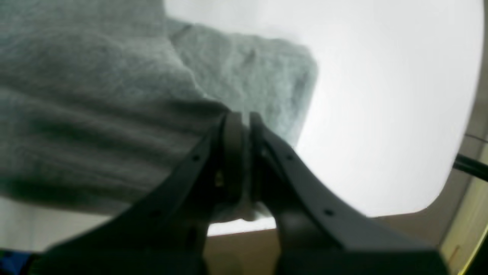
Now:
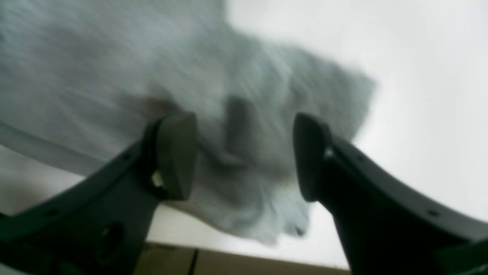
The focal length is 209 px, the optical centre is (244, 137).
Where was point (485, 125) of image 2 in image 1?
[384, 103]
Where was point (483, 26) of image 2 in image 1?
[387, 16]
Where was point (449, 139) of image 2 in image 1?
[358, 117]
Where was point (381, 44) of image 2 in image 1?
[303, 33]
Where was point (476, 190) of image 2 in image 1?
[377, 155]
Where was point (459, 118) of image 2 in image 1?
[365, 99]
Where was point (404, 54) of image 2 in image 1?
[323, 43]
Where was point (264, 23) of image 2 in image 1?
[182, 11]
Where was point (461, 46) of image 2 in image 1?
[368, 35]
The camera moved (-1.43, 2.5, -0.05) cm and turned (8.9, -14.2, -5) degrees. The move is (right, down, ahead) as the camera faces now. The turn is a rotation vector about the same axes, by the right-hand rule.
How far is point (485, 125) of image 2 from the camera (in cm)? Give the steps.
Same point in image 1: (384, 103)
Lens distortion: too large to triangulate
Depth by eye ≈ 21.1 cm
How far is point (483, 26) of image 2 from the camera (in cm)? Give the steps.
Same point in image 1: (387, 16)
Lens distortion: too large to triangulate
Depth by eye ≈ 19.5 cm
